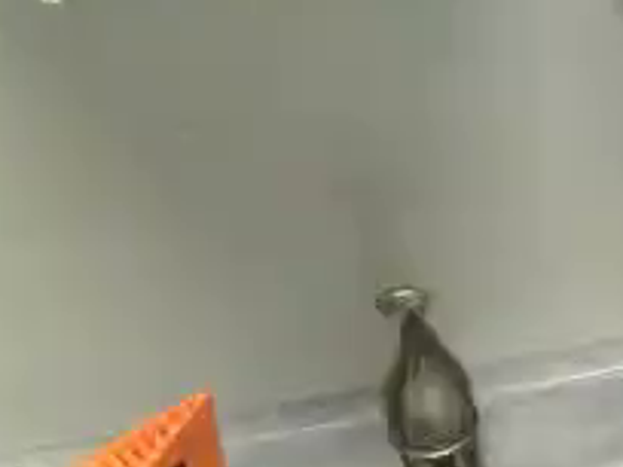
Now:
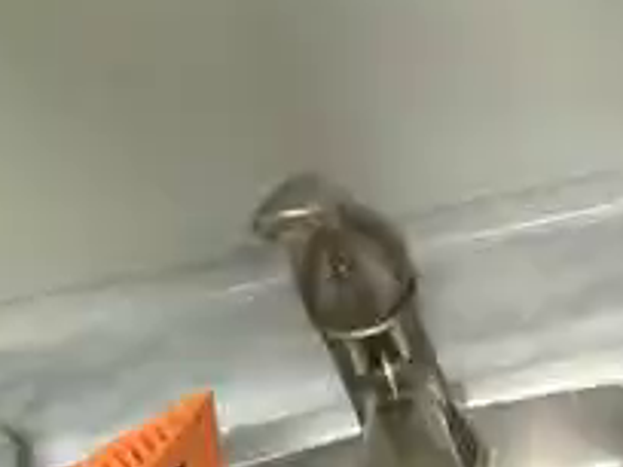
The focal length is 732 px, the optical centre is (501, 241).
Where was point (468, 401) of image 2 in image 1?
out of view
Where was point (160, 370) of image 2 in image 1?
out of view
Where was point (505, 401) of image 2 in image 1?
out of view
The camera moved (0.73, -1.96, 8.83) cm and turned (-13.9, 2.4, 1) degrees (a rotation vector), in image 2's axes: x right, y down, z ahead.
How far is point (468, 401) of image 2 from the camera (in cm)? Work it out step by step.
Same point in image 1: out of view, so can't triangulate
Estimated depth ≈ 44.8 cm
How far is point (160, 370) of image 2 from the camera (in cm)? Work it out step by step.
Same point in image 1: out of view, so can't triangulate
Estimated depth ≈ 43.1 cm
